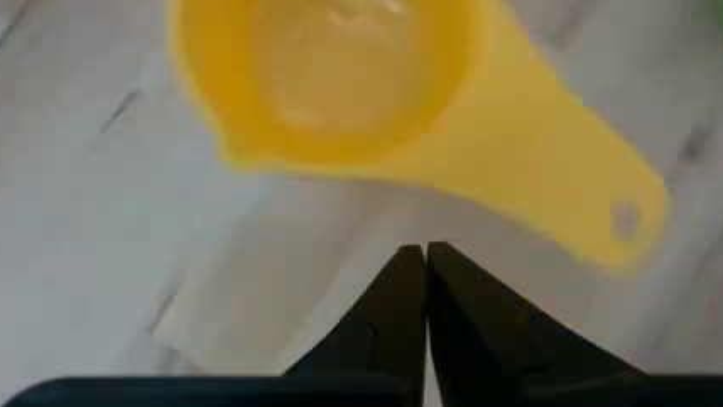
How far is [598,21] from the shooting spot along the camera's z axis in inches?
6.59

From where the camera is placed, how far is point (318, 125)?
16.8 centimetres

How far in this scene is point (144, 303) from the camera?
0.573 ft

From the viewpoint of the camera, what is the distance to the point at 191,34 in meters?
0.127

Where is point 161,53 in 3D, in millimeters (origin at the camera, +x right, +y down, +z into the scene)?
(-63, -47, 170)

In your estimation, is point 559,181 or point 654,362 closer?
point 559,181

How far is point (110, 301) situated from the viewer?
17.5cm

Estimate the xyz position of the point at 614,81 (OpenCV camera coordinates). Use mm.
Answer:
(80, -38, 168)

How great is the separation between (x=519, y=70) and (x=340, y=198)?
0.071 m

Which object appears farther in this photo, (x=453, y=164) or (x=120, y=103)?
(x=120, y=103)

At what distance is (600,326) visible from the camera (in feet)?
0.566

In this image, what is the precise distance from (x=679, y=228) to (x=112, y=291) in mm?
180

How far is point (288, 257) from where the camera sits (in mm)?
173

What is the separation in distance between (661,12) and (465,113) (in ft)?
0.300

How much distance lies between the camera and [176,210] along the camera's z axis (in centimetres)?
17.3

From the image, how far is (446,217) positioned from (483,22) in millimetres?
67

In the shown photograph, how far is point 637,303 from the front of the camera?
6.77 inches

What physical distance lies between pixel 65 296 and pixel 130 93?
6.7 cm

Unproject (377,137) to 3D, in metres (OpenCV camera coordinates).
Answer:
(0.005, -0.020, 0.166)

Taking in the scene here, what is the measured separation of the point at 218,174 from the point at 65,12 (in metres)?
0.071
